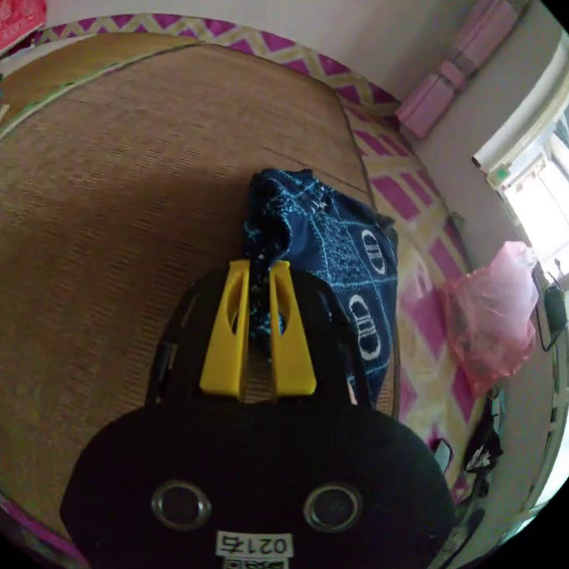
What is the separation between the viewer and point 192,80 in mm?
521

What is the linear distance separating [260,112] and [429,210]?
87.2 centimetres

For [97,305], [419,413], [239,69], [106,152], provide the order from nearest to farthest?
[97,305] < [106,152] < [419,413] < [239,69]

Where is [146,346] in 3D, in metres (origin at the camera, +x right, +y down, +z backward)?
(-0.170, 0.081, -0.228)

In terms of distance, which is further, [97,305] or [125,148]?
[125,148]

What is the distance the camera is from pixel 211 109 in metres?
0.479

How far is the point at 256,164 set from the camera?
17.49 inches

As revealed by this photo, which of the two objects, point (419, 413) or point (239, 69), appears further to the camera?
point (239, 69)

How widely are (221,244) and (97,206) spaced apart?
22.4cm

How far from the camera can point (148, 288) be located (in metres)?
0.252

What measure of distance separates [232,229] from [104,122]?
1.487 feet

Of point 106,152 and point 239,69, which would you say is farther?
point 239,69

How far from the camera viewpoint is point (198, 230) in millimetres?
318

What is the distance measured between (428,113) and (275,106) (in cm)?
129.4

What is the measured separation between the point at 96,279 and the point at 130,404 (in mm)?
169

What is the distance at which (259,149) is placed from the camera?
47.5cm

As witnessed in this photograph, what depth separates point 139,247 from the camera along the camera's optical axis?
265 millimetres

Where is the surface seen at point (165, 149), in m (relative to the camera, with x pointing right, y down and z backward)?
(-0.250, -0.284, -0.350)

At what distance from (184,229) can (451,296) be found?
765 mm

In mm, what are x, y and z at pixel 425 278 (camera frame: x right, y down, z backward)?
(439, -10, -593)

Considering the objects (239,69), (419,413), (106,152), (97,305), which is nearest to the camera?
(97,305)

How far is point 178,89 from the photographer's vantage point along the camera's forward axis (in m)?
0.464

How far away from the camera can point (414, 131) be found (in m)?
1.209
